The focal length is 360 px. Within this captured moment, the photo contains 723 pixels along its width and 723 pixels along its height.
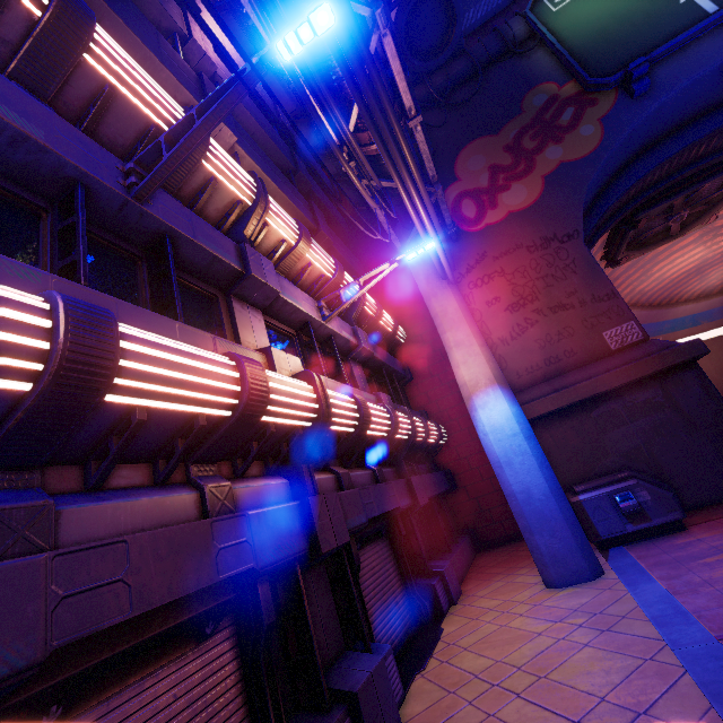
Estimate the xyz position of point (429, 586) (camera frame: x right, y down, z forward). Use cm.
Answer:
(154, 508, 816)

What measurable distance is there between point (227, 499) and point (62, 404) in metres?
2.15

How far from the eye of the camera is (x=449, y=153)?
15.2 metres

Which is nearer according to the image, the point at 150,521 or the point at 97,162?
the point at 150,521

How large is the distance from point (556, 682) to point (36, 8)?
1002 centimetres

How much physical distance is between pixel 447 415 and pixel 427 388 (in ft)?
4.67

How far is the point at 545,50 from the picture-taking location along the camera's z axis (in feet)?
47.5

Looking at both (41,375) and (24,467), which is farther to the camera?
(24,467)

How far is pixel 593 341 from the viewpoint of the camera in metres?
11.5

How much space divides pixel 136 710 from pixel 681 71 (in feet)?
66.1

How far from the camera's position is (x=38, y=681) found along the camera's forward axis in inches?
94.0

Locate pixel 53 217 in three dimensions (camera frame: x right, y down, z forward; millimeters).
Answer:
(-3543, -1658, 4160)

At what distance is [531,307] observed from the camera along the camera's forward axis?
1248cm

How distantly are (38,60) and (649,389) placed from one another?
1410 cm

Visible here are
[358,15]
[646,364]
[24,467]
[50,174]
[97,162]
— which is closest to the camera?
[24,467]

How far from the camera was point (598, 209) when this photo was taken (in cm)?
1474

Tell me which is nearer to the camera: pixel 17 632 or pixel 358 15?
pixel 17 632

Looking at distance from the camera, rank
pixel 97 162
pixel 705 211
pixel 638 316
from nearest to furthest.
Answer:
pixel 97 162 → pixel 705 211 → pixel 638 316

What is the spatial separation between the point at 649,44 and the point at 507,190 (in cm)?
610

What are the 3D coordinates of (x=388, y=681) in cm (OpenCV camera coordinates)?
(36, 430, 485)

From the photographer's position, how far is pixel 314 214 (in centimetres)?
1294

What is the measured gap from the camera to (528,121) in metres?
14.1

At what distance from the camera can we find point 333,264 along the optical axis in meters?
10.3
